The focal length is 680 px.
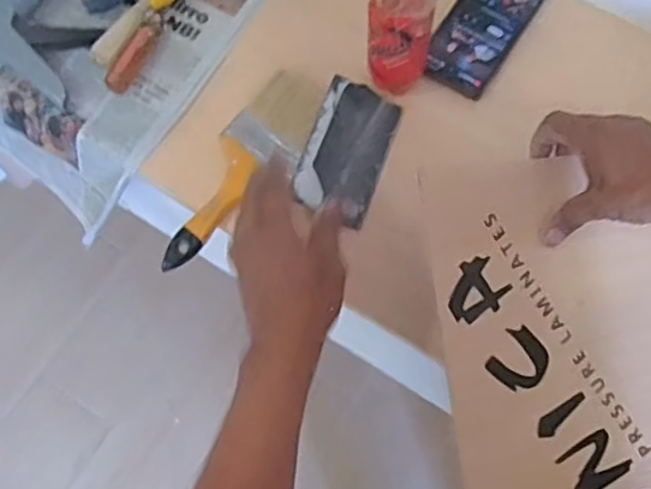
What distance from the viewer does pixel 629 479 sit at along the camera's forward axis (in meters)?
0.58

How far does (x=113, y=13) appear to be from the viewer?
29.07 inches

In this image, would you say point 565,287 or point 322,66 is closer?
point 565,287

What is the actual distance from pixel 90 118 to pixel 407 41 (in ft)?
1.07

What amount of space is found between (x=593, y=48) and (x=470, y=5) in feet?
0.45

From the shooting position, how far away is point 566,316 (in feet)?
1.88

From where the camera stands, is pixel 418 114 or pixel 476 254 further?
pixel 418 114

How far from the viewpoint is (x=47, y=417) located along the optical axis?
1.42m

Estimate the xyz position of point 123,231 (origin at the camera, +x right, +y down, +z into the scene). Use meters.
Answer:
(-0.436, -0.027, 1.442)

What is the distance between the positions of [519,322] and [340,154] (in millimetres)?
238

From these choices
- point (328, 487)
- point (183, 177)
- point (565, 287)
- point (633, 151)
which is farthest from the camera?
point (328, 487)

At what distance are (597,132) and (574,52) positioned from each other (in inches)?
9.35

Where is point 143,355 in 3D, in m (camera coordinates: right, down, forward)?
(-0.385, 0.235, 1.409)

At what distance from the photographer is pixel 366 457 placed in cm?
138.9

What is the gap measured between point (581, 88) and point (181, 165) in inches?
16.50

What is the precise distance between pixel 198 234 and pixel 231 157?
0.08 m

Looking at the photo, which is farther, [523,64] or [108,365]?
[108,365]

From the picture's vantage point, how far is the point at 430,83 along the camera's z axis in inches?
27.92

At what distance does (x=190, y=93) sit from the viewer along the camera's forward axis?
2.333 ft

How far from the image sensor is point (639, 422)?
581 millimetres

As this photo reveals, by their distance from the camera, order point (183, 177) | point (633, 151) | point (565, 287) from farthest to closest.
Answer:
point (183, 177)
point (565, 287)
point (633, 151)

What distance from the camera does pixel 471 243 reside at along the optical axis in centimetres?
54.0

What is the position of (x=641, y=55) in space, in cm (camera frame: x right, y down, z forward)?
(32.8, -19.5, 72.1)
